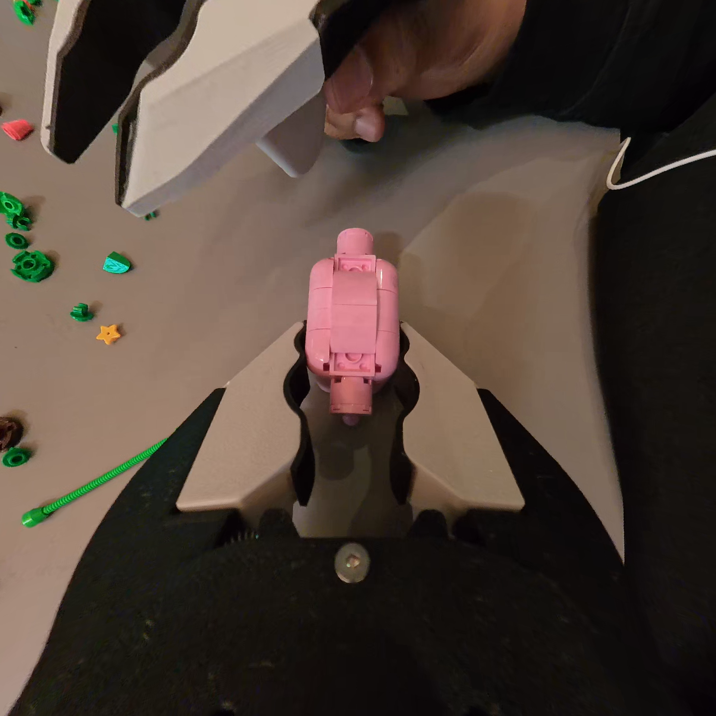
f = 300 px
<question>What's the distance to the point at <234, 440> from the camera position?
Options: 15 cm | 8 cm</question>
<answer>8 cm</answer>
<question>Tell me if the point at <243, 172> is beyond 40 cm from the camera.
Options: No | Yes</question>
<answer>No</answer>
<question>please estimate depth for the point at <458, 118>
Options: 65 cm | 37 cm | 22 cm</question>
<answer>22 cm</answer>
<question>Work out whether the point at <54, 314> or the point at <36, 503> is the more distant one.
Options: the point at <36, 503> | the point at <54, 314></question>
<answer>the point at <54, 314></answer>
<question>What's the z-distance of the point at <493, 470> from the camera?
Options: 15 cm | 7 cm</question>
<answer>7 cm</answer>
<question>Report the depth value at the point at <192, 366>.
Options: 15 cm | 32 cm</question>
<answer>15 cm</answer>
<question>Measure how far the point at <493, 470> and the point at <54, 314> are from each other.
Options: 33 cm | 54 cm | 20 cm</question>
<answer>20 cm</answer>
